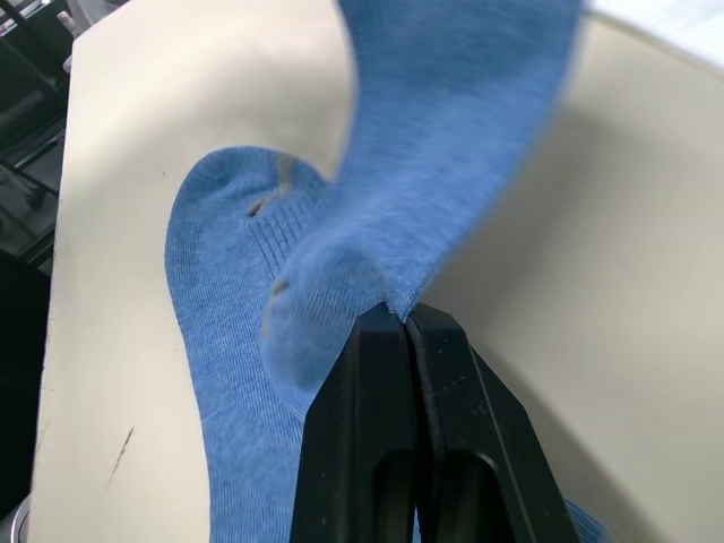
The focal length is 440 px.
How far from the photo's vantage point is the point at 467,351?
0.07m

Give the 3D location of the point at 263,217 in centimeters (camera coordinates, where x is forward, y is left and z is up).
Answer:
(17.7, 3.9, 2.1)

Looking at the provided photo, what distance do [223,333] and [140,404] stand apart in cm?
4.3

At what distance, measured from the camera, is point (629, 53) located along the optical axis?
16.5 cm

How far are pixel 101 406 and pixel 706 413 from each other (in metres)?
0.19

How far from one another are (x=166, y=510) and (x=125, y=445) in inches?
1.31

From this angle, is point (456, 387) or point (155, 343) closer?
point (456, 387)

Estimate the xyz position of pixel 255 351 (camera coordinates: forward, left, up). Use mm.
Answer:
(144, 35, -27)

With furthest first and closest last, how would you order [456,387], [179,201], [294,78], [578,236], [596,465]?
[294,78]
[179,201]
[578,236]
[596,465]
[456,387]

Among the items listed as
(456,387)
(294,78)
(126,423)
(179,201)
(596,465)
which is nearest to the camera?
(456,387)

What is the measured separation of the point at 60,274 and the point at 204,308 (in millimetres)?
120

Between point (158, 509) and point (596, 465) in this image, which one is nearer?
point (596, 465)

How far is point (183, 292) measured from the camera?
175 millimetres

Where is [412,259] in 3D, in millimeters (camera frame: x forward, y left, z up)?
(93, -11, 2)

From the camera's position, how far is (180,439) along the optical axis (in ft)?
0.48

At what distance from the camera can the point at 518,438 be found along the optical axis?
61 mm

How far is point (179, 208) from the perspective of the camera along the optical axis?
19.7cm

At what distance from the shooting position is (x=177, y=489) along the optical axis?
13.7 centimetres

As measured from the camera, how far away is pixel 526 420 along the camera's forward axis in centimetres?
6.3

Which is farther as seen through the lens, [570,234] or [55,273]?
[55,273]

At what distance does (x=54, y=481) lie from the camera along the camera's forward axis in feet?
0.52

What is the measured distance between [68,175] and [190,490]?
0.25 meters

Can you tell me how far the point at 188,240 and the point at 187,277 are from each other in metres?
0.02
